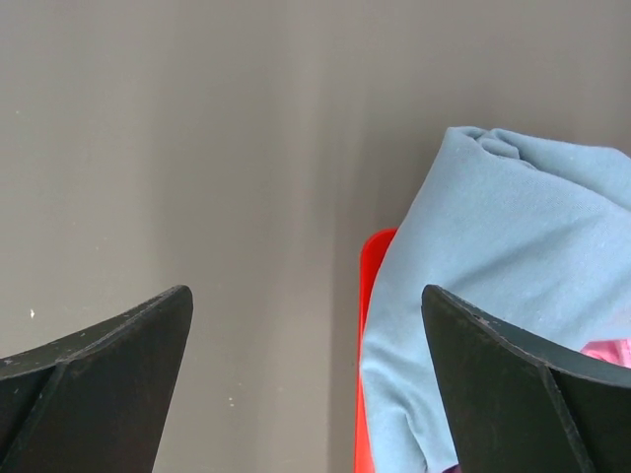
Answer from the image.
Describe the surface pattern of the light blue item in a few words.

Plain, with folds

What's the along-axis gap between the gripper tips and the point located at (503, 286) (mm)?

22 millimeters

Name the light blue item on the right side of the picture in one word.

Cloth

Does the end effector need a leftward or rightward shift to align with the point located at (503, 286)?

right

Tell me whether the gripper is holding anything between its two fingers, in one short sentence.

No, the gripper isn't holding anything.

